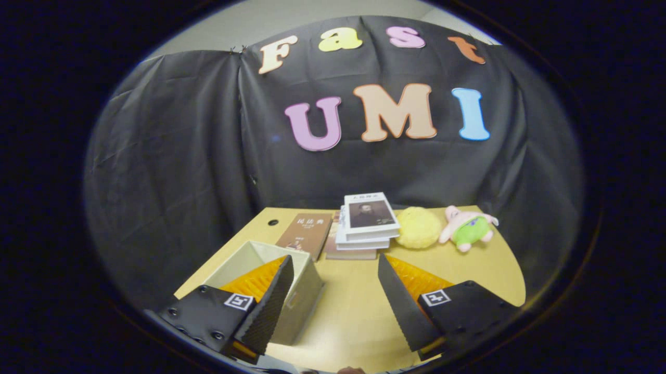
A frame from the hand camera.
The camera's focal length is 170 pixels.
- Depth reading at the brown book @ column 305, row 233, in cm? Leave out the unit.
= 62.7
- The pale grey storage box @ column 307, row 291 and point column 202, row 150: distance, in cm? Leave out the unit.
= 96.8
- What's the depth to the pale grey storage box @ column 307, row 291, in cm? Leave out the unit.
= 32.1
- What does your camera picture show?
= It shows your gripper over a wooden table with an open box, books and plush toys, in front of a black cloth decorated with colourful letters.
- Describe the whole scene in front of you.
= Your two gripper fingers, black with orange inner parts, reach over a light wooden table holding an open pale box, a brown book, a stack of white-edged books or boxes, a fluffy yellow toy and a pink and green plush toy. Behind the table hangs a black cloth with colourful letters spelling 'Fast UMI'.
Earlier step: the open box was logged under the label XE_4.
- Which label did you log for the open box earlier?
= XE_4
